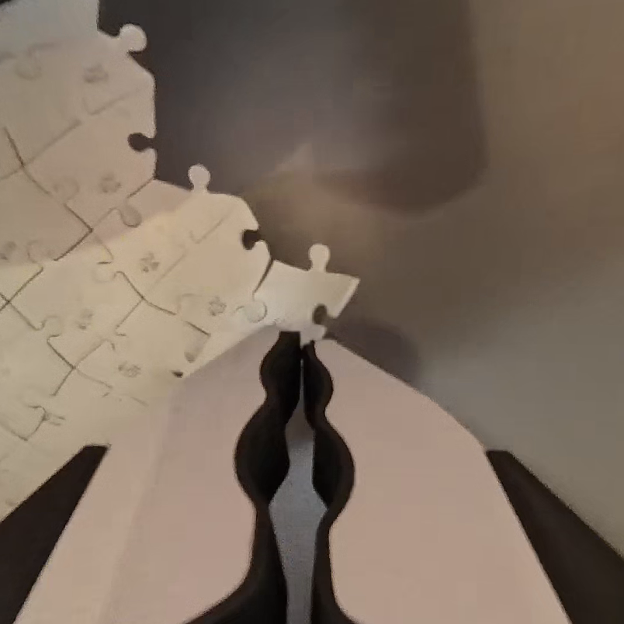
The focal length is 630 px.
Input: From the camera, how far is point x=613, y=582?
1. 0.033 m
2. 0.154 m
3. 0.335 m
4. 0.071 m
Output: 4. 0.071 m
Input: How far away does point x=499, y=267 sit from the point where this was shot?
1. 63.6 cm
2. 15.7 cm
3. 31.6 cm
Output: 2. 15.7 cm
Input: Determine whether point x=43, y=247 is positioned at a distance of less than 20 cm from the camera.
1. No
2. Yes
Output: 2. Yes
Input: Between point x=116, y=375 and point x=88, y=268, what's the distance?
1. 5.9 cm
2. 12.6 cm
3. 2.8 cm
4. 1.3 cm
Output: 3. 2.8 cm
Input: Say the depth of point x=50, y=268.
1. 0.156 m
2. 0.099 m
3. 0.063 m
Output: 1. 0.156 m
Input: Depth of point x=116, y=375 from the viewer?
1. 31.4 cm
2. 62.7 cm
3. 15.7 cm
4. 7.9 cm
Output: 3. 15.7 cm
